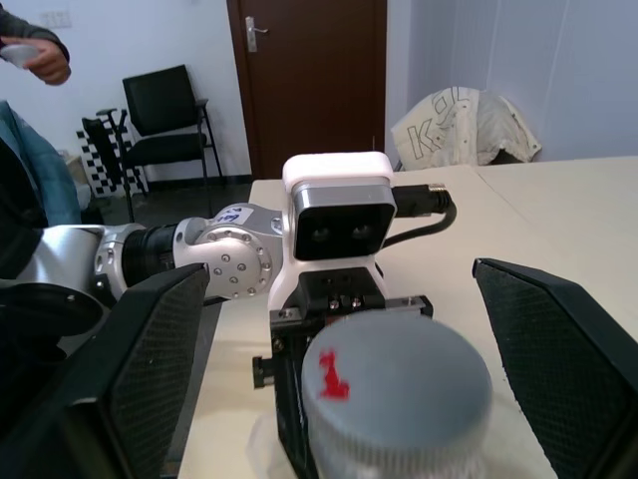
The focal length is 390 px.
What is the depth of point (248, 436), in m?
0.286
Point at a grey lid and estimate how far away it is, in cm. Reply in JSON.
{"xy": [406, 403], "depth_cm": 9.8}
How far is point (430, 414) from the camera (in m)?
0.096
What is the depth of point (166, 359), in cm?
7.4
